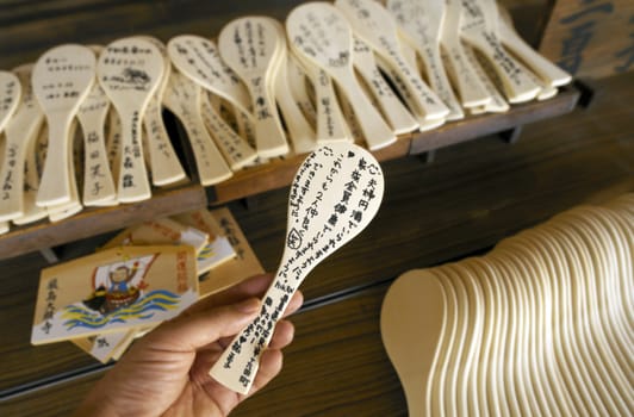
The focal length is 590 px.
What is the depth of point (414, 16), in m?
0.568
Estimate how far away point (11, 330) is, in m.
0.485
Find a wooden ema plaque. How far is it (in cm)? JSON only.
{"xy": [113, 292], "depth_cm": 47.3}
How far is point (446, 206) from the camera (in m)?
0.562
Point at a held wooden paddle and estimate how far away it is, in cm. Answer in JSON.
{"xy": [310, 241], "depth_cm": 37.4}
